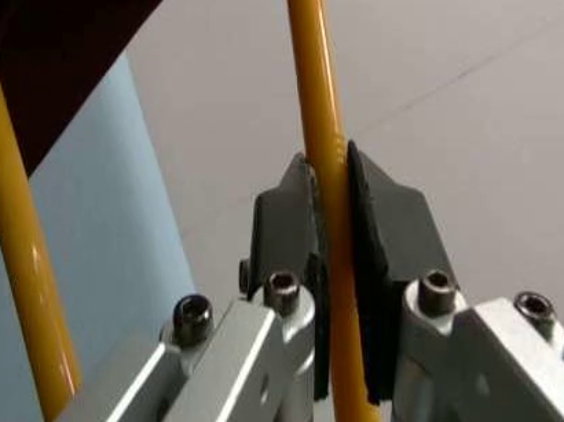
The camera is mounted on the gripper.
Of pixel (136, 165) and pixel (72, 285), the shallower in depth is pixel (72, 285).
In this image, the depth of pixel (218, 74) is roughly twenty-seven inches.
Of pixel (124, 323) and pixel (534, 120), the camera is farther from pixel (534, 120).
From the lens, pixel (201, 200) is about twenty-six inches away.
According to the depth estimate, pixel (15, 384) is nineteen inches from the camera.
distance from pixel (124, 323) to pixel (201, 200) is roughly eight inches
